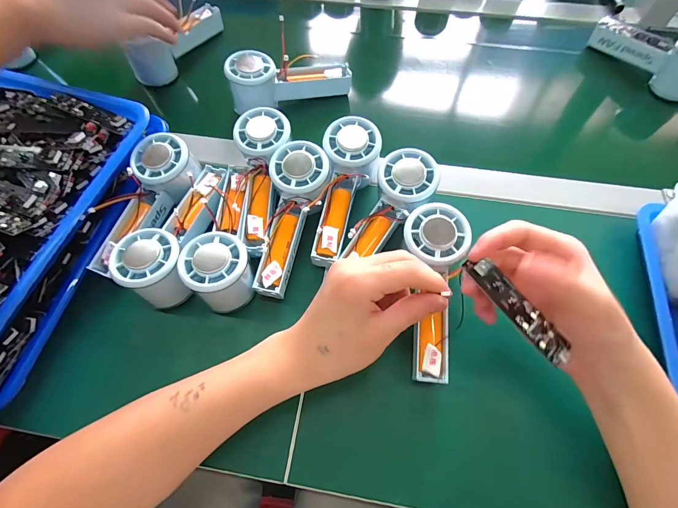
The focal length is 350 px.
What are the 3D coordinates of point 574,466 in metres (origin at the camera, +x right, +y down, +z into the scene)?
(0.185, 0.168, 0.272)

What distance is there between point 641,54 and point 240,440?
645 millimetres

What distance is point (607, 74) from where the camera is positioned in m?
0.496

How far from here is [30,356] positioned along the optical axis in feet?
0.979

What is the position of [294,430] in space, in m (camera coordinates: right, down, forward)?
(-0.038, 0.151, 0.293)

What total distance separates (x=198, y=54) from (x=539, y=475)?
64.2 cm

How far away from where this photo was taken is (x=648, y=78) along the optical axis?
0.456 metres

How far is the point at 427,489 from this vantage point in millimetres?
279

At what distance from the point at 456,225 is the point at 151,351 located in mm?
317

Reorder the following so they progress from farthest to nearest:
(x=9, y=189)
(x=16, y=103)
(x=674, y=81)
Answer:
(x=674, y=81) → (x=16, y=103) → (x=9, y=189)

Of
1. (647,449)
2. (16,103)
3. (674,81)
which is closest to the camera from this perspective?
(647,449)

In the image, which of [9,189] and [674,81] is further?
[674,81]

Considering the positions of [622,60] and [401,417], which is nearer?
[401,417]

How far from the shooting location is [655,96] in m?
0.462

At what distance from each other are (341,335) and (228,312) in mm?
146

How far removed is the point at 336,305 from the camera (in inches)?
9.38

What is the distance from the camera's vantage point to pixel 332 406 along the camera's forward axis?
0.965ft

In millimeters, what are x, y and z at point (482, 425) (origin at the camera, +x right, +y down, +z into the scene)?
(124, 148, 297)

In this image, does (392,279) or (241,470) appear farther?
(241,470)

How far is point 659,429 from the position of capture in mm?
230

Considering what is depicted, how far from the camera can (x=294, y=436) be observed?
292 millimetres

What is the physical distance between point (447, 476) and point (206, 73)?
0.601m

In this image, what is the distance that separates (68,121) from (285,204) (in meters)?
0.241
